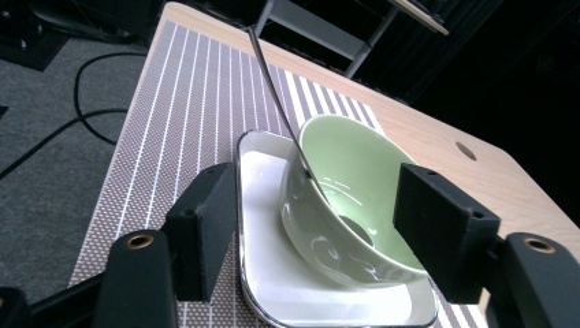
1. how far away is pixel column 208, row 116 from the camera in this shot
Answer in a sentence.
The photo places pixel column 208, row 116 at a depth of 25.5 cm.
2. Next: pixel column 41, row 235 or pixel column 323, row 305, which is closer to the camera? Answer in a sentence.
Weighing pixel column 41, row 235 against pixel column 323, row 305 for camera distance, the nearer is pixel column 323, row 305.
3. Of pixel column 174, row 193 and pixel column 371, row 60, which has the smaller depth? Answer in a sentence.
From the camera's viewpoint, the closer of pixel column 174, row 193 and pixel column 371, row 60 is pixel column 174, row 193.
